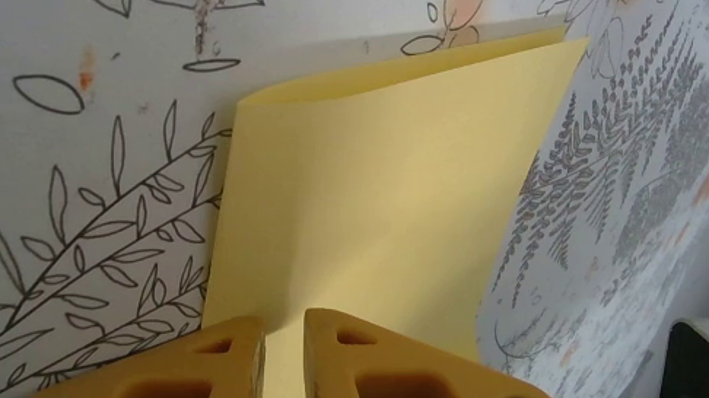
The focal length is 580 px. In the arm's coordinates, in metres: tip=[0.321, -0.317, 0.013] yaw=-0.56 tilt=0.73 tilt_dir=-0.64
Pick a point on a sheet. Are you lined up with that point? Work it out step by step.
Sheet: pixel (394, 171)
Spot straight below the gripper: (270, 330)
Gap right in the picture ≈ 0.028 m
Gap up in the picture ≈ 0.019 m
Picture right, in the arm's axes = (cos(yaw), sin(yaw)) = (cos(-0.56), sin(-0.56)) = (0.847, -0.531)
Picture up, in the arm's axes = (-sin(yaw), cos(yaw)) = (0.531, 0.847)
Move = gap right × picture right + gap up × picture up = 0.028 × (0.847, -0.531) + 0.019 × (0.531, 0.847) = (0.034, 0.001) m
Target = tip + move = (0.321, -0.317) + (0.034, 0.001) = (0.355, -0.316) m
Length of the move = √(0.034² + 0.001²) = 0.034 m
Lined up (within 0.02 m)? 0.034 ≥ 0.02, so no
